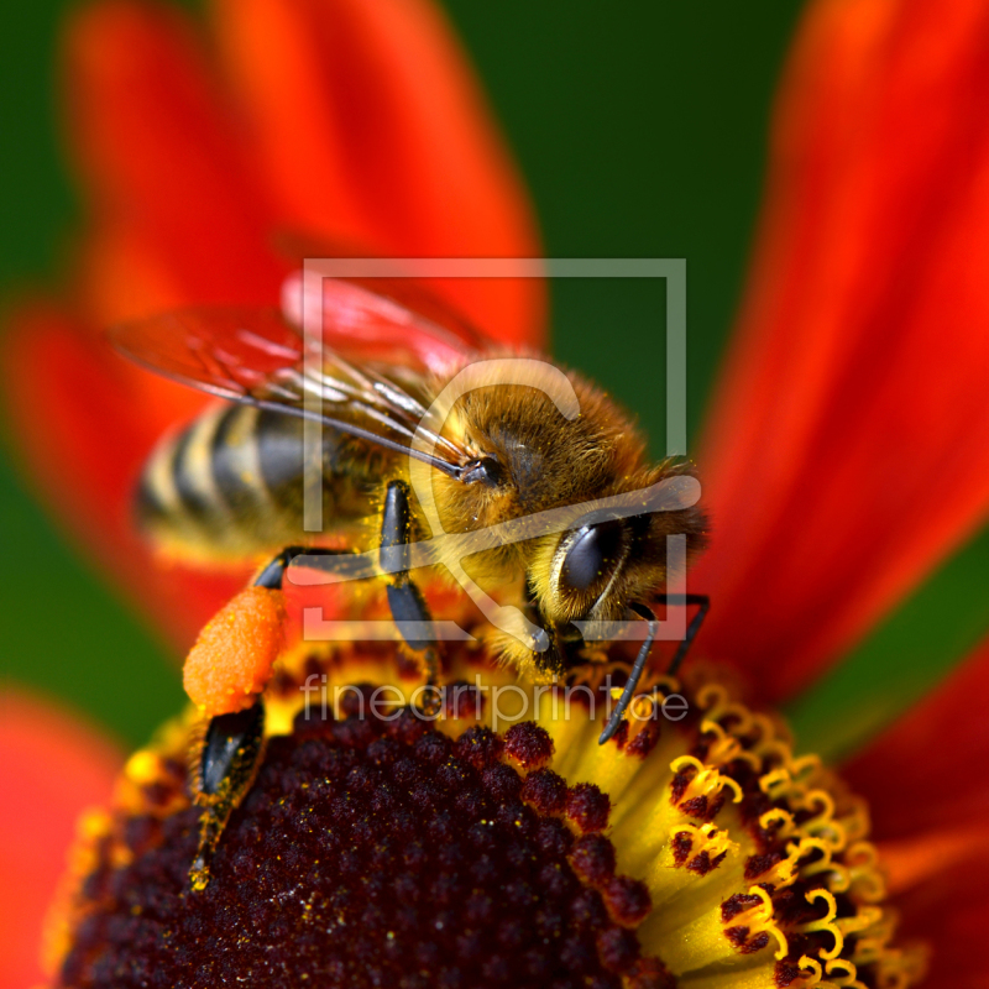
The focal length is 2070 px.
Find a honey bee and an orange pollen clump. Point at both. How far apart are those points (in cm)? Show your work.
Honey bee: pixel (377, 471), depth ≈ 4.6 cm
Orange pollen clump: pixel (236, 652), depth ≈ 4.2 cm
Gap across the image ≈ 0.5 cm
Depth gap = 4.6 - 4.2 = 0.4 cm
Distance = sqrt(gap across the image^2 + depth gap^2) = sqrt(0.5^2 + 0.4^2) = 0.6 cm
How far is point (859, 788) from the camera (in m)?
0.047
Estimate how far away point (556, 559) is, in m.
0.041
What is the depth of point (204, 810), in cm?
4.2
